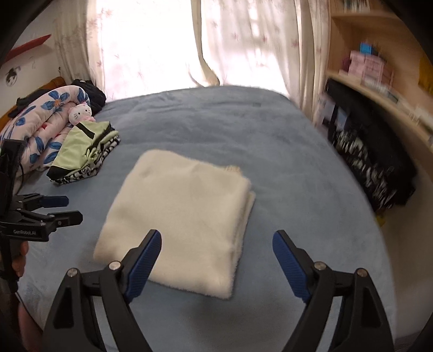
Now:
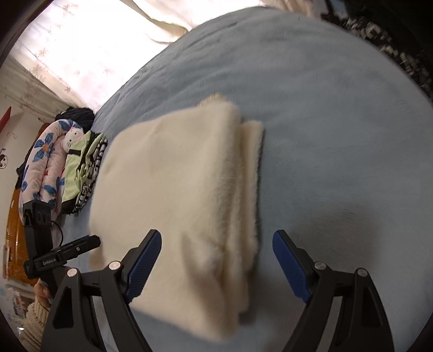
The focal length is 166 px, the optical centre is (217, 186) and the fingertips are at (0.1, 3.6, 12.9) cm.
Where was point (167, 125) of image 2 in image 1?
[201, 169]
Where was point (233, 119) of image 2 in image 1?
[247, 190]
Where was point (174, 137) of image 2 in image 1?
[208, 182]
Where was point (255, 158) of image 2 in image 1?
[248, 213]
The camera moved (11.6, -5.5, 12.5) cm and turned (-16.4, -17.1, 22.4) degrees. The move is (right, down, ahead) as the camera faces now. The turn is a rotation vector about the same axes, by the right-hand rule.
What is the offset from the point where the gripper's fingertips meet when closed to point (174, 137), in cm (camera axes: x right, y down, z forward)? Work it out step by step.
Match in image 1: (208, 182)
Lens distortion: small
Corrected for the turn = (208, 182) rotated by (16.4, 17.1, -22.4) degrees = (247, 127)
Parallax in x = 247 - 174 = 73 px
Pixels from centre = 247 - 217 = 30 px
Depth = (focal length × move right - pixels from centre × move ahead) / parallax = (166 × 11.6 - 30 × 12.5) / 73 = (1925.6 - 375) / 73 = 1550.6 / 73 = 21.2 cm
Right of the camera ≈ -5.8 cm
Down from the camera ≈ -6.6 cm
From the fingertips = (right, down, depth) - fingertips = (-5.8, -6.6, 21.2) - (0.1, 3.6, 12.9) = (-5.9, -10.2, 8.3) cm
Between the fingers? no
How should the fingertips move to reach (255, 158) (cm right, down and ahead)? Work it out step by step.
Match in image 1: (248, 213)
Lens distortion: small
Corrected for the turn = (248, 213) rotated by (16.4, 17.1, -22.4) degrees = (303, 140)
Parallax in x = 303 - 255 = 48 px
Pixels from centre = 303 - 217 = 86 px
Depth = (focal length × move right - pixels from centre × move ahead) / parallax = (166 × 11.6 - 86 × 12.5) / 48 = (1925.6 - 1075) / 48 = 850.6 / 48 = 17.7 cm
Right of the camera ≈ 4.2 cm
Down from the camera ≈ -3.1 cm
From the fingertips = (right, down, depth) - fingertips = (4.2, -3.1, 17.7) - (0.1, 3.6, 12.9) = (4.1, -6.7, 4.8) cm
Between the fingers? no
